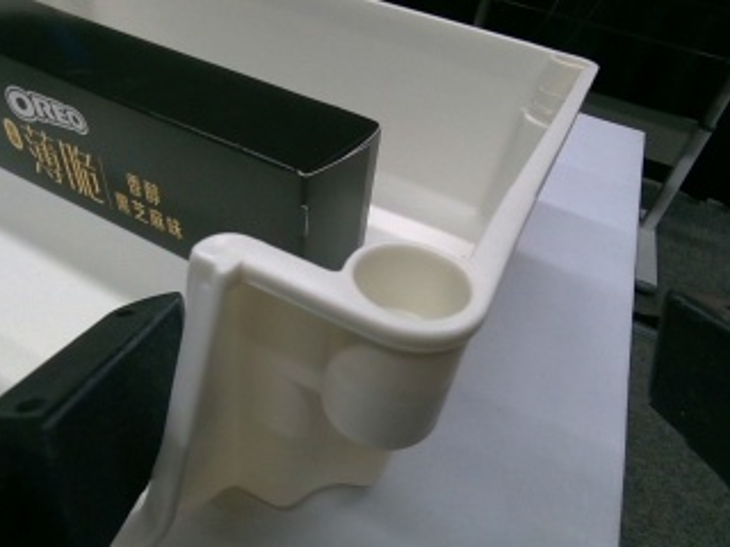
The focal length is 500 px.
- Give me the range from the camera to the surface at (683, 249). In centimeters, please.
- 180.2 cm.
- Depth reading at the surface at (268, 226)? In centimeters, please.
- 15.4 cm.
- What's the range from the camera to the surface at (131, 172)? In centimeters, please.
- 17.2 cm.
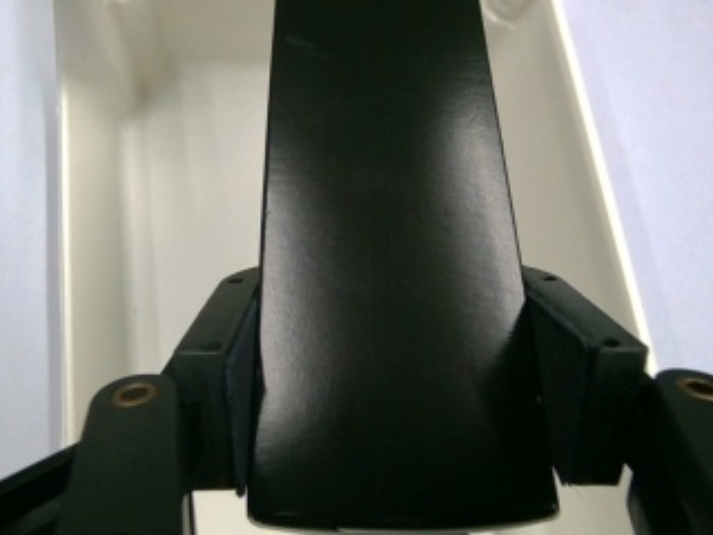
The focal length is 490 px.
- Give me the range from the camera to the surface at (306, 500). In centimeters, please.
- 7.6 cm.
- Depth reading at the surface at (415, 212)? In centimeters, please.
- 9.2 cm.
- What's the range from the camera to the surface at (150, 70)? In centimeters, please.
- 22.6 cm.
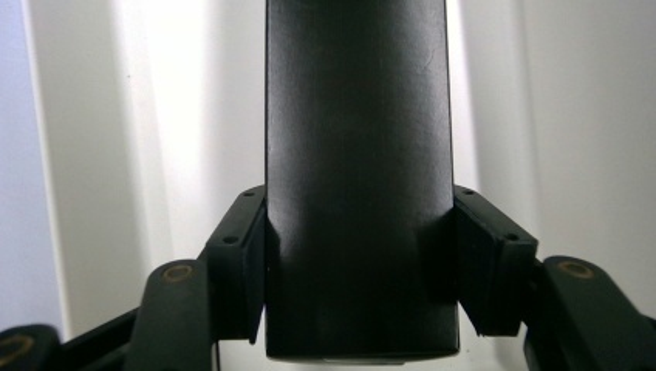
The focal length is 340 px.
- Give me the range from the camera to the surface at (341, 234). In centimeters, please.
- 8.4 cm.
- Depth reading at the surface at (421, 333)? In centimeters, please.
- 8.0 cm.
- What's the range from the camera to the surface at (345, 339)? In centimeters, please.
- 7.9 cm.
